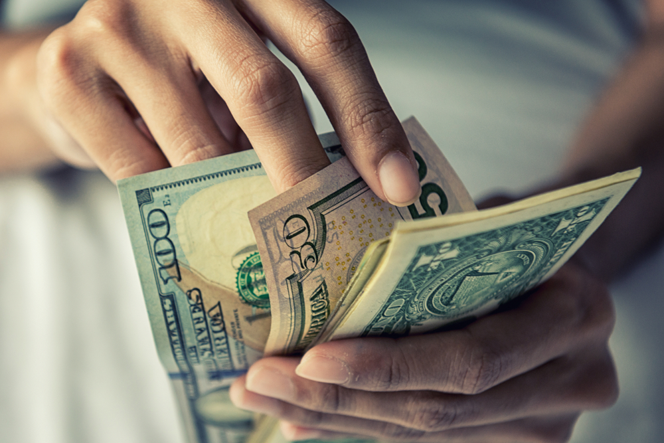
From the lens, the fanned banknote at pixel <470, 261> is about 0.143 m away.
